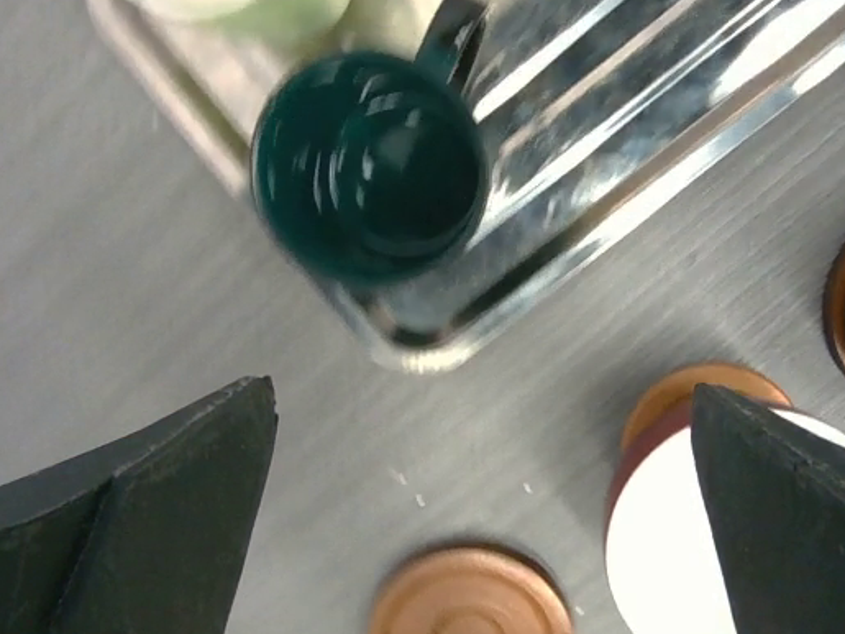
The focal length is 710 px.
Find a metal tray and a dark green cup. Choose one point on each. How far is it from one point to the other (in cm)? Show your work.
Metal tray: pixel (678, 15), depth ~ 32.5 cm
Dark green cup: pixel (368, 156), depth ~ 30.5 cm
Gap across the image ~ 15.5 cm
Depth gap = 32.5 - 30.5 = 2.0 cm
Distance = sqrt(gap across the image**2 + depth gap**2) = sqrt(15.5**2 + 2.0**2) = 15.6 cm
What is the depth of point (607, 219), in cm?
34.0
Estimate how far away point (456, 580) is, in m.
0.37
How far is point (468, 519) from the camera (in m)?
0.37
